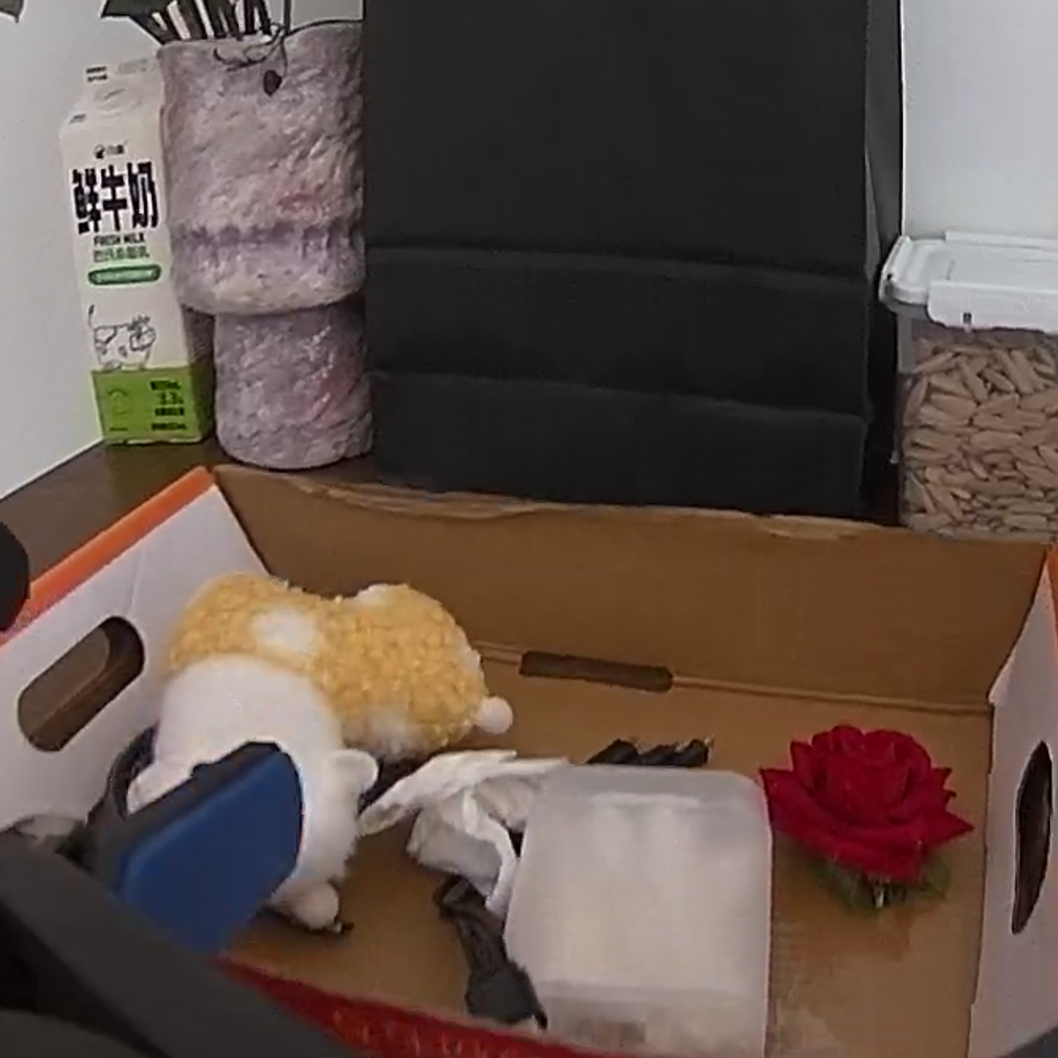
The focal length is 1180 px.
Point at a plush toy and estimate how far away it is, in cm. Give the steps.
Pixel: (400, 679)
Endpoints: (201, 592), (510, 723)
Apparent size = √((510 − 201)² + (723 − 592)²) = 336 px
Real size ≈ 10.8 cm
Depth = focal length × real size ÷ apparent size = 1180 × 10.8 ÷ 336 = 37.9 cm
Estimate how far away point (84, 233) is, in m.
0.628
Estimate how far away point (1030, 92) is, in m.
0.553
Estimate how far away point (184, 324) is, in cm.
64.9
